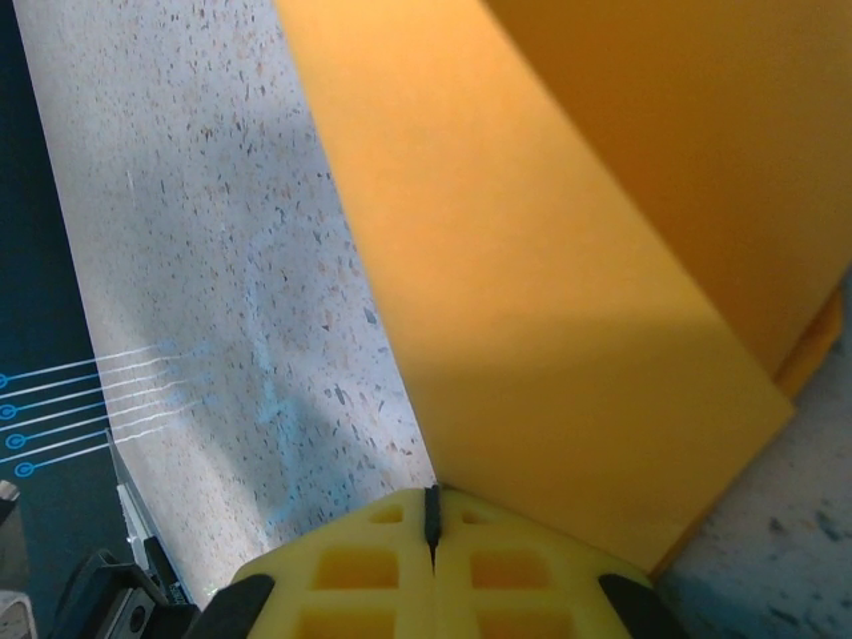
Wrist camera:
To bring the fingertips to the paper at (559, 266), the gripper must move 1.5 centimetres to the right, 5.0 centimetres up and 0.7 centimetres back.
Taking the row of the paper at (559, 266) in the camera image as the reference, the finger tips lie below it.
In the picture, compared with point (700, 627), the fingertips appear higher.
